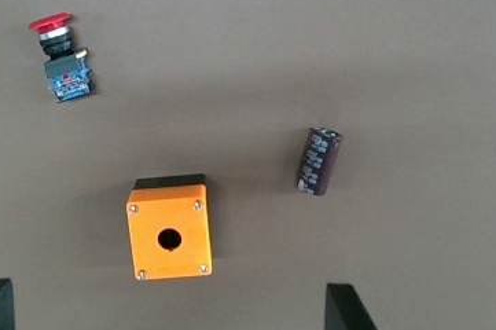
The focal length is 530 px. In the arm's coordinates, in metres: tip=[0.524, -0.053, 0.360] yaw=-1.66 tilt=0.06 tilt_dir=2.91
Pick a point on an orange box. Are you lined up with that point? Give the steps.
Orange box: pixel (168, 217)
Going straight down, the gripper lands at: (198, 96)
Offset right in the picture: about -0.027 m
Offset up in the picture: about -0.102 m
Picture right, in the arm's axes = (cos(yaw), sin(yaw)) = (cos(-1.66), sin(-1.66)) = (-0.089, -0.996)
Picture up, in the arm's axes = (-sin(yaw), cos(yaw)) = (0.996, -0.089)
Move = offset right * picture right + offset up * picture up = -0.027 * (-0.089, -0.996) + (-0.102) * (0.996, -0.089) = (-0.099, 0.036) m
Target = tip + move = (0.524, -0.053) + (-0.099, 0.036) = (0.425, -0.017) m
Length of the move = sqrt((-0.099)^2 + 0.036^2) = 0.105 m
Lined up (within 0.02 m)? 0.105 >= 0.02, so no
